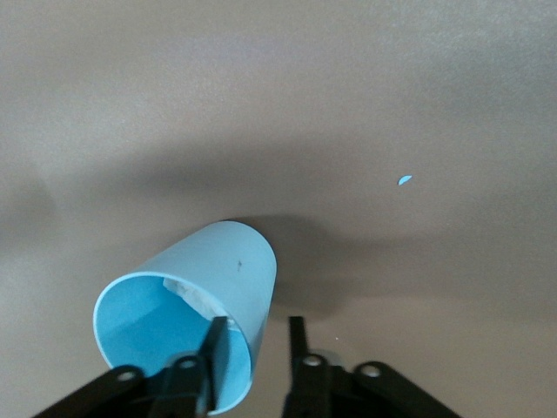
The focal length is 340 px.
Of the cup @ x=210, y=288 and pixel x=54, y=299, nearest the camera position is the cup @ x=210, y=288.
